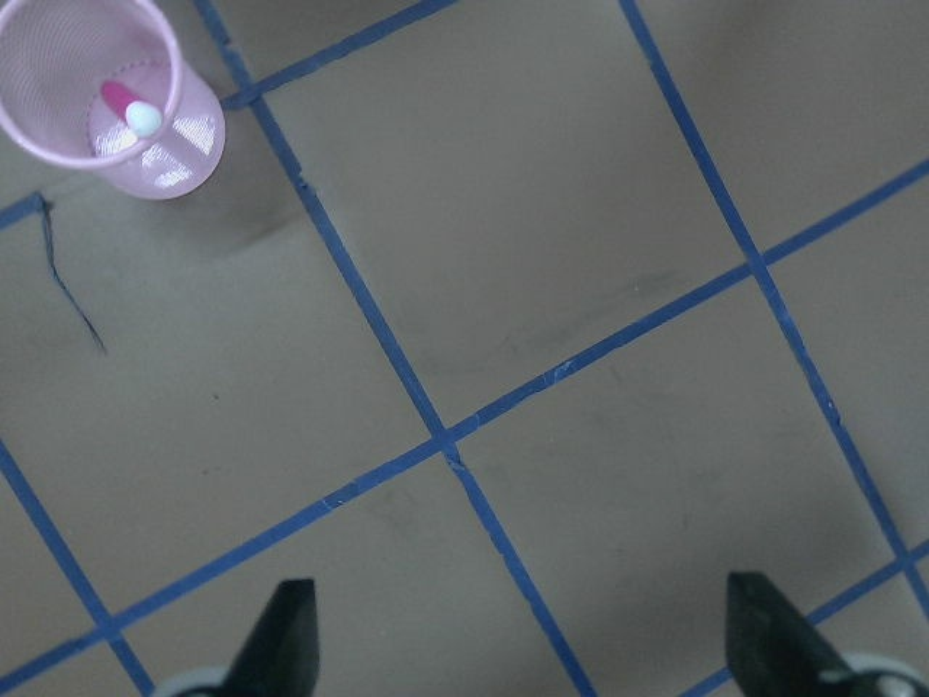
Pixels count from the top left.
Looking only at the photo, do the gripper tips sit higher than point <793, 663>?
Yes.

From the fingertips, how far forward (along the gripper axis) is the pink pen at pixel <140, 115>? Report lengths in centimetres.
Estimated 15.3 cm.

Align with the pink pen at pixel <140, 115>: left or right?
The pink pen at pixel <140, 115>? left.

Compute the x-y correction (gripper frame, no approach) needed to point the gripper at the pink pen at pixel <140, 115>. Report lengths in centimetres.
Shift 15.7 cm left and 14.4 cm up.

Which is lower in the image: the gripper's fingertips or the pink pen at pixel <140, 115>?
The gripper's fingertips are lower in the image.

